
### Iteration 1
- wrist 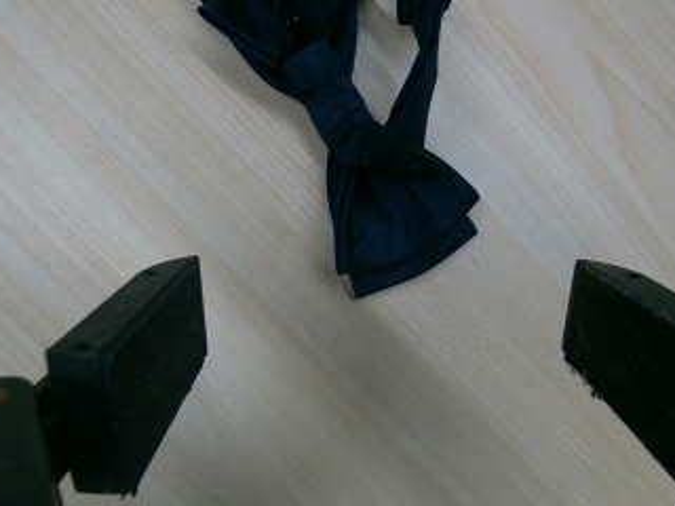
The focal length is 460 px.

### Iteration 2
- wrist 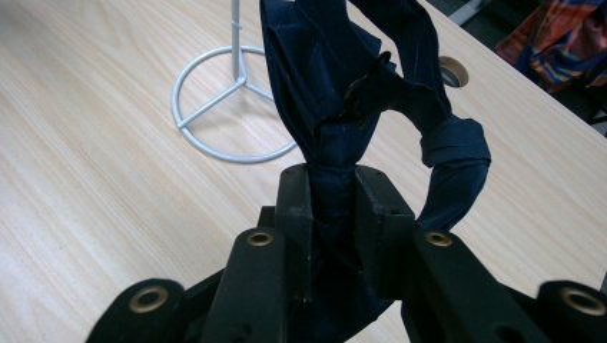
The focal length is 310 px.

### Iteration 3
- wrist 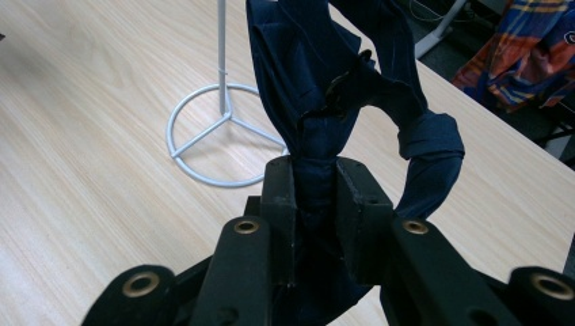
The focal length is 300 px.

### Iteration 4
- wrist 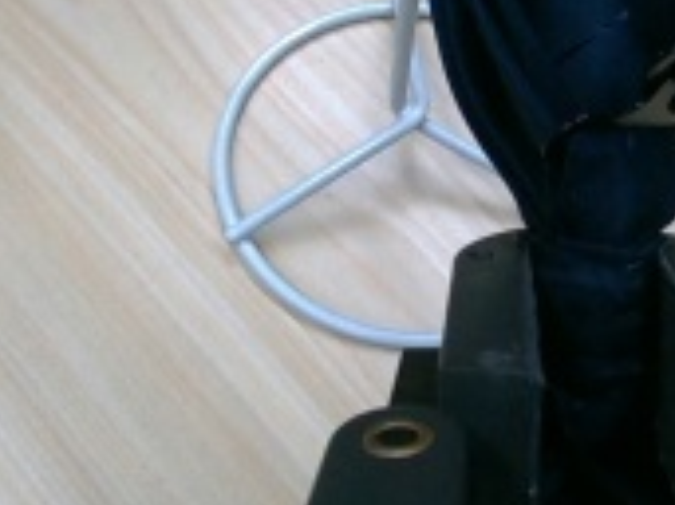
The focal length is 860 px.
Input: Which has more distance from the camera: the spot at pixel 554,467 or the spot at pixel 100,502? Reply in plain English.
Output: The spot at pixel 100,502, by depth.
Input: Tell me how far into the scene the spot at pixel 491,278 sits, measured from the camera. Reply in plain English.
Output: Estimated at 93 millimetres.
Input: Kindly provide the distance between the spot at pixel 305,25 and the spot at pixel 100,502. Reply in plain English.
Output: It comes to 176 millimetres.
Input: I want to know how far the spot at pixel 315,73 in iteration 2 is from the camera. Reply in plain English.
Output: The spot at pixel 315,73 in iteration 2 sits about 94 millimetres away.
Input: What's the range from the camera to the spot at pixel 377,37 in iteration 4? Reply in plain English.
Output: Close to 326 millimetres.
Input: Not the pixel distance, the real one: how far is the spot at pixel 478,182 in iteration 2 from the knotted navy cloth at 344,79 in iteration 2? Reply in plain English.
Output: I'd say 52 millimetres.
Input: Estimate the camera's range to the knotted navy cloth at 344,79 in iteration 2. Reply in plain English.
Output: It's about 96 millimetres away.
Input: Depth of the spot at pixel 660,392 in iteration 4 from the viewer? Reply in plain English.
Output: Depth: 91 millimetres.
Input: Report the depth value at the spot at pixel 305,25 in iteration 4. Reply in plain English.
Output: The camera is 325 millimetres from the spot at pixel 305,25 in iteration 4.
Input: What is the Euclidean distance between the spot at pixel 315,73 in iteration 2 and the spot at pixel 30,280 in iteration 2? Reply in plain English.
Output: ~254 millimetres
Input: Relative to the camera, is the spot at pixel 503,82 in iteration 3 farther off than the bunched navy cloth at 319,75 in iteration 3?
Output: Yes
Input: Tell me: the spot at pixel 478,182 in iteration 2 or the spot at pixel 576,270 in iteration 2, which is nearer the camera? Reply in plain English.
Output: I'd say the spot at pixel 478,182 in iteration 2.
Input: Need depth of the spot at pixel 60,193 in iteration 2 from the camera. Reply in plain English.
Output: Looks like 243 millimetres.
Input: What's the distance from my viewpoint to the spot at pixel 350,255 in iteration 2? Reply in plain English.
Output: The camera is 102 millimetres from the spot at pixel 350,255 in iteration 2.
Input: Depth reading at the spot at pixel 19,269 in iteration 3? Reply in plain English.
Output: It's about 238 millimetres away.
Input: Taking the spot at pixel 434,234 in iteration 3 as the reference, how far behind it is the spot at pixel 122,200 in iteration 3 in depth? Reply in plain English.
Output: Roughly 210 millimetres farther from the camera.
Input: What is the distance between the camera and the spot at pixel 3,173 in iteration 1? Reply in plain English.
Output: Depth: 147 millimetres.
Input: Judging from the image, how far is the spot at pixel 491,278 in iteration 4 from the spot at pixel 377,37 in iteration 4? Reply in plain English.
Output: My estimate is 248 millimetres.
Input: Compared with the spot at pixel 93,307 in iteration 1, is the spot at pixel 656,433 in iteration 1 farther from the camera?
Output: No
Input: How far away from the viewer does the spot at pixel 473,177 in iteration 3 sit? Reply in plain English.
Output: Approximately 366 millimetres.
